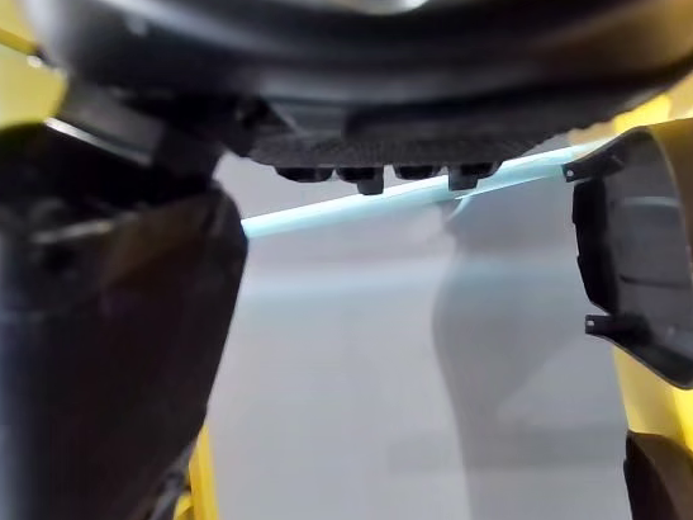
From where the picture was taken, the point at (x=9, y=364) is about 45 mm away.
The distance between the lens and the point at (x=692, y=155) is 160 mm.
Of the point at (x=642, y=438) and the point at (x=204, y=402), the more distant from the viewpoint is the point at (x=642, y=438).
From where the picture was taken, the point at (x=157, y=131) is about 57 mm away.
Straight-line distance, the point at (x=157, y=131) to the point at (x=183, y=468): 62 mm.
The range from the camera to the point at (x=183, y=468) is 75 mm.
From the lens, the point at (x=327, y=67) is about 52 mm away.
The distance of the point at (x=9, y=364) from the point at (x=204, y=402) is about 37 mm.
